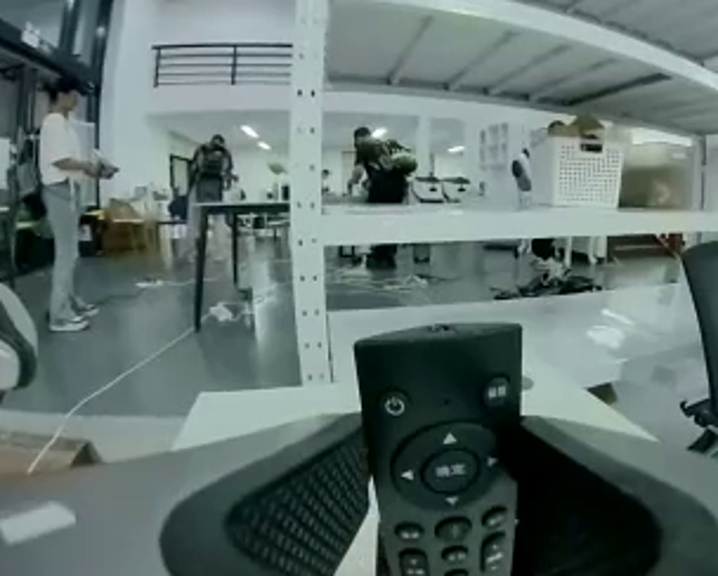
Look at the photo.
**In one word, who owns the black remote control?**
Unknown

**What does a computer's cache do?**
A cache keeps frequently used data close at hand so the computer can get to it faster.

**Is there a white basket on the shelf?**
Yes, a white basket with holes in its sides is sitting on the shelf.

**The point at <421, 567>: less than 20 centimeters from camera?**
yes

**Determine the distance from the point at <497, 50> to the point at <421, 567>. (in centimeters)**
approx. 99 centimeters

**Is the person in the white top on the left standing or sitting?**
The person in the white top is standing.

